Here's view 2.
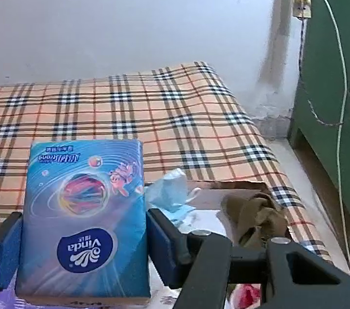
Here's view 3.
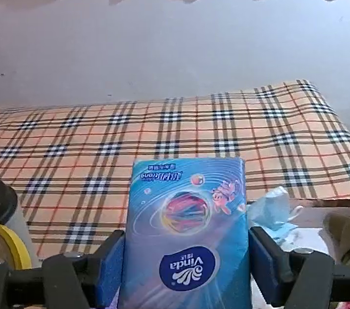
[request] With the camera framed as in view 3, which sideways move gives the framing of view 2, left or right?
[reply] right
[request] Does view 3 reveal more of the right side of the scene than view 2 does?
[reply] no
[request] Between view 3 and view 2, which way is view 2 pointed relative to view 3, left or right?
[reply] right
